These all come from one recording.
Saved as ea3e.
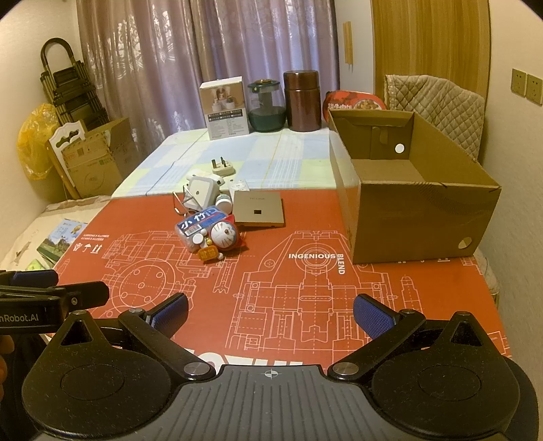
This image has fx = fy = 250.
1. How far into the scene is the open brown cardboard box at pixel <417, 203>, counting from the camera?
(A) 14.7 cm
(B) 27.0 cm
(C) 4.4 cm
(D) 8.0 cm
B
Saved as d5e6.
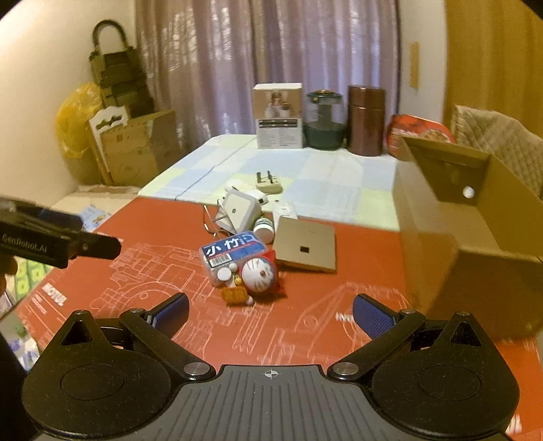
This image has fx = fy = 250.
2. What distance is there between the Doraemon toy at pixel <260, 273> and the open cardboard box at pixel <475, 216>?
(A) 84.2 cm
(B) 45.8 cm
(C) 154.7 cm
B
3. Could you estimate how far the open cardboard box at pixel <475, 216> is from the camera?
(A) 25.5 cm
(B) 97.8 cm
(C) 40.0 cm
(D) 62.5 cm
C
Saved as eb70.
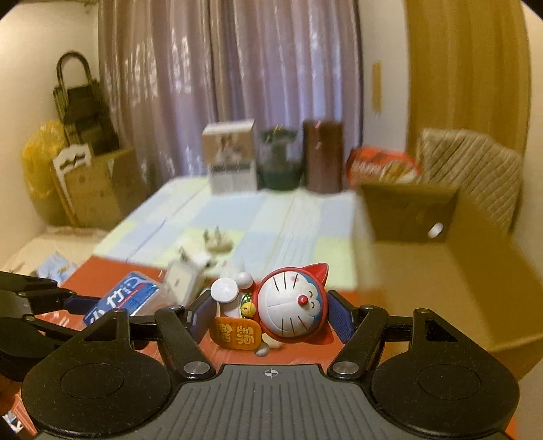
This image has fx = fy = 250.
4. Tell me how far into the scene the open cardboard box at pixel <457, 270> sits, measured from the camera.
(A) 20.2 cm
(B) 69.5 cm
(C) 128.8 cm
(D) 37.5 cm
D
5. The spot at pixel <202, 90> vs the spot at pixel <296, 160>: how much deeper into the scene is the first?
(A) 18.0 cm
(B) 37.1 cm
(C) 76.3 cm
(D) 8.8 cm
C
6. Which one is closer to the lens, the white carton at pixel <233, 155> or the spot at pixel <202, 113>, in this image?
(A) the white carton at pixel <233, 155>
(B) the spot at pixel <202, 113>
A
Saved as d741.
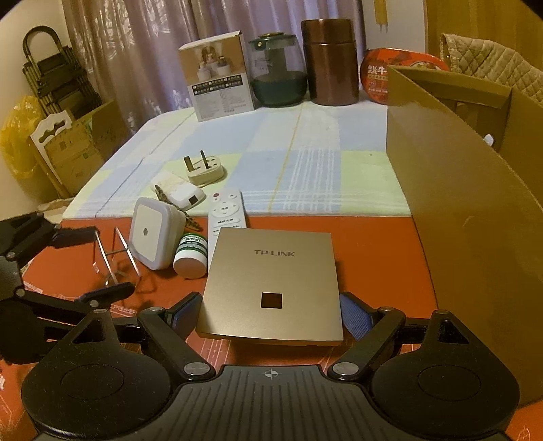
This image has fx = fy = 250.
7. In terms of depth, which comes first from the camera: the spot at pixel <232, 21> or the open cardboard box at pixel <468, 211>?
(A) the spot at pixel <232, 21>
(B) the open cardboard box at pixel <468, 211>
B
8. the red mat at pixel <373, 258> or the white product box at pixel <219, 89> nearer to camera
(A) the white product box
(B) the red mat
B
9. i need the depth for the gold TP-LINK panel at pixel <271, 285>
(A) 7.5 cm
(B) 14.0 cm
B
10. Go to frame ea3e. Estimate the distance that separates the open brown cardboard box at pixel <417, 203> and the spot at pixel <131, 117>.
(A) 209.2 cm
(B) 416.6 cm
A
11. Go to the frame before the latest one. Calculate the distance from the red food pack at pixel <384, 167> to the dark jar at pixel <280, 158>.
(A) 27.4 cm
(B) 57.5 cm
A
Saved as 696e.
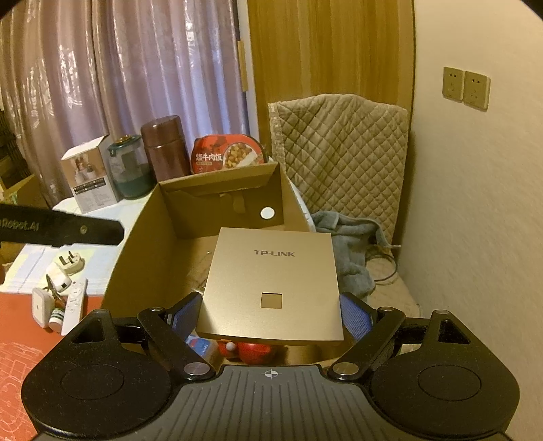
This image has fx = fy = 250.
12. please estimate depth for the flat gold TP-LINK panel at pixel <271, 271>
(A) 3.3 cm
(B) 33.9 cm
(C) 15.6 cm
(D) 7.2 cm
C
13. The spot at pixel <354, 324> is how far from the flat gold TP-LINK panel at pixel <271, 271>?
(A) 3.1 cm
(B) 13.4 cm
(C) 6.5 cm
C
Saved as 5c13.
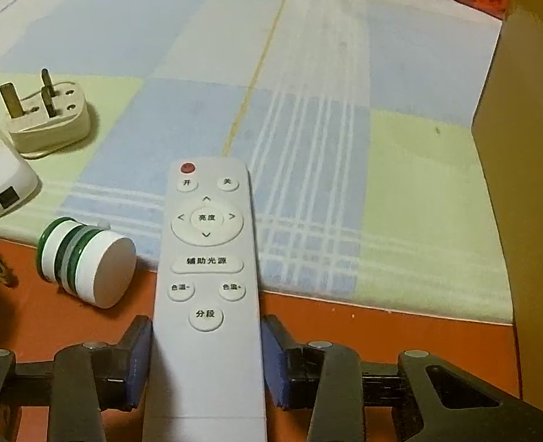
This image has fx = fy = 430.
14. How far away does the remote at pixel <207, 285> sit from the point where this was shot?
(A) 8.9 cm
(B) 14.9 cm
B
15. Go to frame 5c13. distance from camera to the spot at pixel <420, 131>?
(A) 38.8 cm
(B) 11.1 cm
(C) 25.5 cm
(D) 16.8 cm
C
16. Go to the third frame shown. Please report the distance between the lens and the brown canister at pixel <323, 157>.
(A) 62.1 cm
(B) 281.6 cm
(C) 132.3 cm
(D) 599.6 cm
A
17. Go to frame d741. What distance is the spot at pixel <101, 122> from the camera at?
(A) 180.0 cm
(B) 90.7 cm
B
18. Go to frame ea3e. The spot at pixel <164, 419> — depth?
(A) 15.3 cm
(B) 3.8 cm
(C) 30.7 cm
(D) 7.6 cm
B
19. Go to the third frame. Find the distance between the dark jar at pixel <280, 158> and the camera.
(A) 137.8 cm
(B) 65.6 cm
B
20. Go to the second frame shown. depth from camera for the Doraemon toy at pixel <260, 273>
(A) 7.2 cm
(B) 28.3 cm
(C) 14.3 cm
B
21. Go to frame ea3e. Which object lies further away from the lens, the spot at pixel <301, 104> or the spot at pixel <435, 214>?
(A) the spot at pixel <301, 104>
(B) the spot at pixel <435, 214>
A
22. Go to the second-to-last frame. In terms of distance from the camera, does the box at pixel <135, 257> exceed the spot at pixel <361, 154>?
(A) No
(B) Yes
A
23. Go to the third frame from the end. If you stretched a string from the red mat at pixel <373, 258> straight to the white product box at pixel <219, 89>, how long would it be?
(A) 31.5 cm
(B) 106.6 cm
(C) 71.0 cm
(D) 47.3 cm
D
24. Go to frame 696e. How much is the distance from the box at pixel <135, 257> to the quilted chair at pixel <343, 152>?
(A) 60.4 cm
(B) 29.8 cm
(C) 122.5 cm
A
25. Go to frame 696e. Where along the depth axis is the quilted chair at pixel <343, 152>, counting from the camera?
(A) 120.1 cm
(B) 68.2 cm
B
